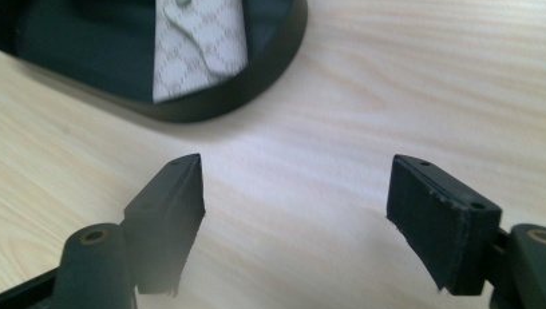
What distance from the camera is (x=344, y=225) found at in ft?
0.469

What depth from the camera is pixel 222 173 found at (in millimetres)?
169

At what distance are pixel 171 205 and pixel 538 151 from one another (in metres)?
0.158

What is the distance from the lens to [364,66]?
169 mm

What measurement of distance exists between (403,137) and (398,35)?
0.064 metres

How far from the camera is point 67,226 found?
184mm

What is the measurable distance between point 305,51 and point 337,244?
0.381ft

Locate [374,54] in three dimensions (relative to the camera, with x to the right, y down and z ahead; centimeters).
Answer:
(5.9, -5.9, 17.0)

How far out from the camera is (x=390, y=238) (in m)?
0.136

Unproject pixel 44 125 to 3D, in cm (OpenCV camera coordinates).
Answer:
(-17.6, -2.3, 22.1)

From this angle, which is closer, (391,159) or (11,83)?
(391,159)

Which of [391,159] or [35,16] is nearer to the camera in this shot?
[391,159]

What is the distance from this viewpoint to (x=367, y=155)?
15.1cm

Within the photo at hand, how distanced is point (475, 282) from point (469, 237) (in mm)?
13

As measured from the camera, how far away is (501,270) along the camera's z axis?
65mm

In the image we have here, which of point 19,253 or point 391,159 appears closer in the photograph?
point 391,159

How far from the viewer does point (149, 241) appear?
0.067 metres
